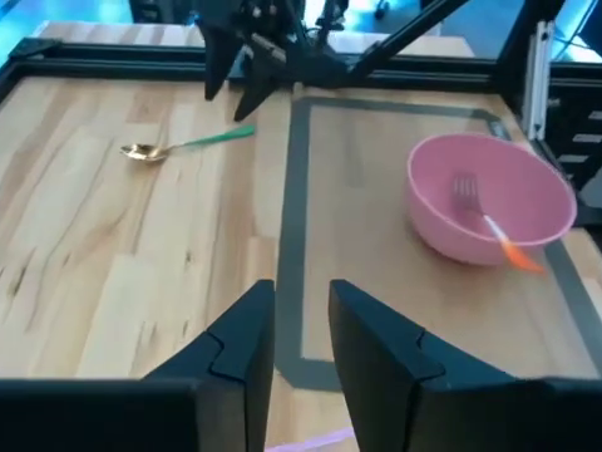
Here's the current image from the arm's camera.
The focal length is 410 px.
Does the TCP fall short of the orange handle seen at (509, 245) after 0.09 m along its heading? yes
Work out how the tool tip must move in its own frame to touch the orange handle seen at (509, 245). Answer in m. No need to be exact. 0.19 m to the right, then 0.07 m down, then 0.21 m forward
